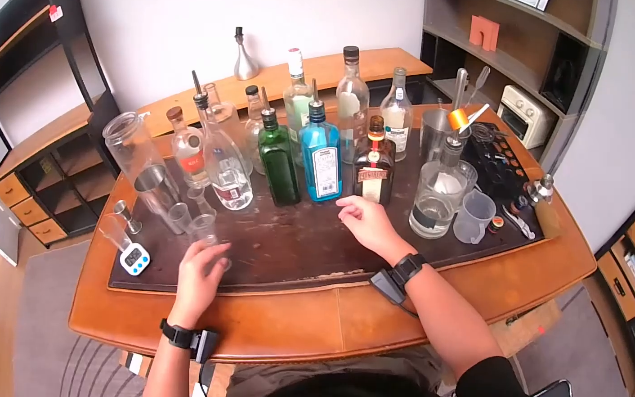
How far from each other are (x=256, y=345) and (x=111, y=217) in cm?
46.7

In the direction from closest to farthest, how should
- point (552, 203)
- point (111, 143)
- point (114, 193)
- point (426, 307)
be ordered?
1. point (426, 307)
2. point (111, 143)
3. point (552, 203)
4. point (114, 193)

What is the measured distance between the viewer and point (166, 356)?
13.74 inches

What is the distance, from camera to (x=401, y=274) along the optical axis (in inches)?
17.31

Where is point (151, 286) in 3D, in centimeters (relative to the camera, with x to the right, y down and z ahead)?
(-37.8, 20.5, 53.1)

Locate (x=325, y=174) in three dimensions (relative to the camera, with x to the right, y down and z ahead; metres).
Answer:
(0.016, -0.051, 0.577)

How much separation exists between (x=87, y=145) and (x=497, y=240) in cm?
174.4

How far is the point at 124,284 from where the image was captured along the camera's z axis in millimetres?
512

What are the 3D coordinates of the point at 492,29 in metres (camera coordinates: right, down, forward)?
(1.007, -0.952, 1.125)

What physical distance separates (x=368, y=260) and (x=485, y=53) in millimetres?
1469

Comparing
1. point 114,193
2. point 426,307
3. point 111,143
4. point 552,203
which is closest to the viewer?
point 426,307

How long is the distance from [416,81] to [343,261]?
1435 millimetres

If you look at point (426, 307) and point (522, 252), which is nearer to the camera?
point (426, 307)

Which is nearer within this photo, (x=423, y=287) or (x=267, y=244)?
(x=423, y=287)

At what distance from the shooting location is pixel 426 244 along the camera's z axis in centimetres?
54.0

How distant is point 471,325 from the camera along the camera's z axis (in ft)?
1.15

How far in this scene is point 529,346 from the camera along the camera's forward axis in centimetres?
87.2

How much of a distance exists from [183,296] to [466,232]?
22.14 inches

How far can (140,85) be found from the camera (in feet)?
4.73

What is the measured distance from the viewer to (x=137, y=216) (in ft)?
2.13

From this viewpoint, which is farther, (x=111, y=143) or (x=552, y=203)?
(x=552, y=203)

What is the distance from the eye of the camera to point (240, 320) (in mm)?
463

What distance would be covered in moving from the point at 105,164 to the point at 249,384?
1379 mm
